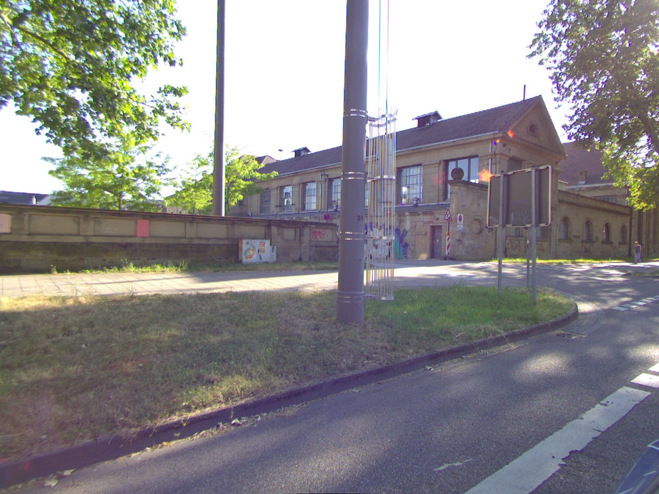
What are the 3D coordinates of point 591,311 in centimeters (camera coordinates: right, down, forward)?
(567, 134, 882)

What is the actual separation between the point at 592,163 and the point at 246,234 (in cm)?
5196

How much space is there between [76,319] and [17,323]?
0.66 m

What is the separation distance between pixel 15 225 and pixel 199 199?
51.1ft

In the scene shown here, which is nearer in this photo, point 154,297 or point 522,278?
point 154,297

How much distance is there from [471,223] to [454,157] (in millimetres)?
6844

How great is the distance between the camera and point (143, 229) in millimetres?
12808

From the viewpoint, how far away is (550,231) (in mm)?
31183

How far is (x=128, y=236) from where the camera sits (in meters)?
12.5

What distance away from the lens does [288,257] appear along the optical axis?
53.1 feet

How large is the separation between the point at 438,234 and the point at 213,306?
66.3ft

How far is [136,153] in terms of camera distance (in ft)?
63.8

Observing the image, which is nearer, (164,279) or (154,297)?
(154,297)

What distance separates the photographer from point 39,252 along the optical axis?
11.1 m

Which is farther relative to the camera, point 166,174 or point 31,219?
point 166,174

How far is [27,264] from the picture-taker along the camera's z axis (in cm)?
1091

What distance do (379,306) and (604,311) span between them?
5.15 meters

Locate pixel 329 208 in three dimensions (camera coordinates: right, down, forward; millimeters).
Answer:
(1, -3599, 39554)

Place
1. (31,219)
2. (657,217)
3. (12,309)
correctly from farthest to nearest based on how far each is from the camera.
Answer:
(657,217), (31,219), (12,309)

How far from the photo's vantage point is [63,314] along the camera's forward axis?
6.20m

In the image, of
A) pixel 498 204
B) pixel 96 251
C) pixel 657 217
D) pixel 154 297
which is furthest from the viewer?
pixel 657 217

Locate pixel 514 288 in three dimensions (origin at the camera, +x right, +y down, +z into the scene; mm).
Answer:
(4749, 1021, 10465)

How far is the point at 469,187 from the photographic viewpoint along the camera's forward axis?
79.0ft
